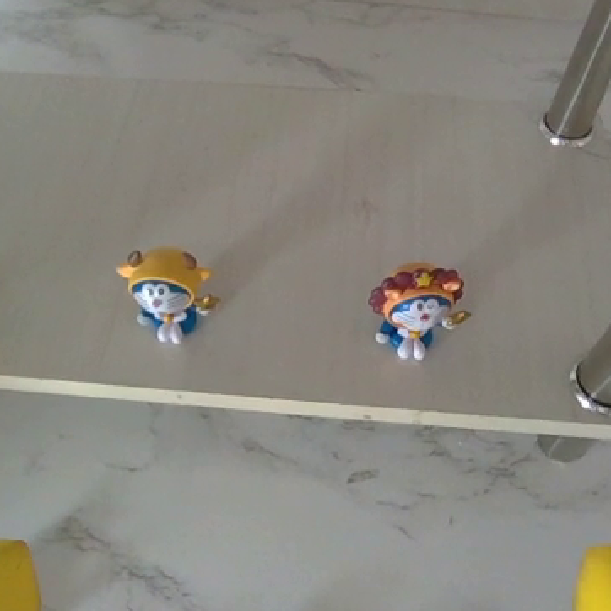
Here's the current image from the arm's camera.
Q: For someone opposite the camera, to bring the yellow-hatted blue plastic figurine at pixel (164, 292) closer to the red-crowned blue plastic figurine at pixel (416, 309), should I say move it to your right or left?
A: left
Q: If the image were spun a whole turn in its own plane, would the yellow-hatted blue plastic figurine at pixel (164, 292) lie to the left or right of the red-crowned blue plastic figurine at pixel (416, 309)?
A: left
